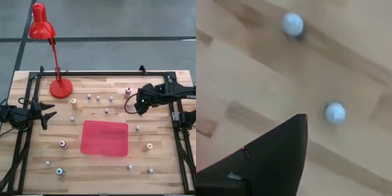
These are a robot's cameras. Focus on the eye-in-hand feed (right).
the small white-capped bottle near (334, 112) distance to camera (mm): 261
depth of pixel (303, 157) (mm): 102
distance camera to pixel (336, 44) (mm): 269
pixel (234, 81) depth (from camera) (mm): 280
